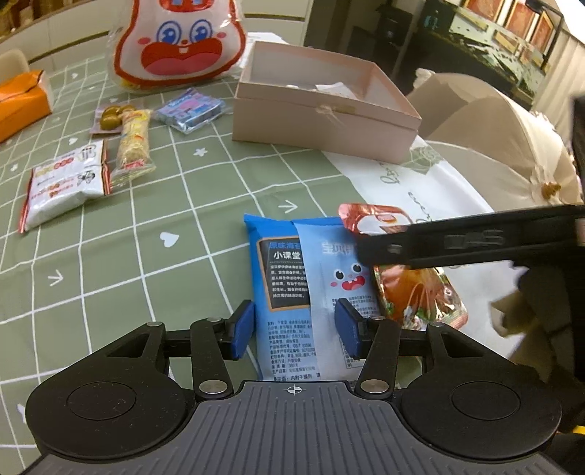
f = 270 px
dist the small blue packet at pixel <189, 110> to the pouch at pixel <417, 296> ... 0.298 m.
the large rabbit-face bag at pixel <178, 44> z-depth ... 0.278 m.
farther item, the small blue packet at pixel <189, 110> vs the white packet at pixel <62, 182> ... The small blue packet.
